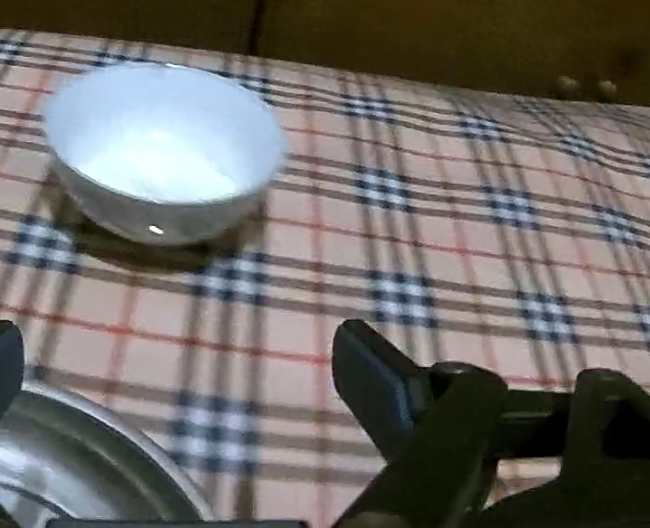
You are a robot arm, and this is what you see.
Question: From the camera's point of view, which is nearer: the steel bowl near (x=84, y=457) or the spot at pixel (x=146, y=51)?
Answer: The steel bowl near (x=84, y=457), by the look of it.

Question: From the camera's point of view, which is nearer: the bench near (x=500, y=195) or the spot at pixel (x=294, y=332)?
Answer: The spot at pixel (x=294, y=332), by the look of it.

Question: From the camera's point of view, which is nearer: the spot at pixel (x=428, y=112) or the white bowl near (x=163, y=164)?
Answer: The white bowl near (x=163, y=164), by the look of it.

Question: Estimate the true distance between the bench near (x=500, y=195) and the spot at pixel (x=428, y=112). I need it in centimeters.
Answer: I get 10.4 centimeters.

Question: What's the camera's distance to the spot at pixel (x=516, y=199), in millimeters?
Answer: Looks like 485 millimeters.

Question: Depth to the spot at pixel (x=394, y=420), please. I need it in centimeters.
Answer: Around 11.2 centimeters.

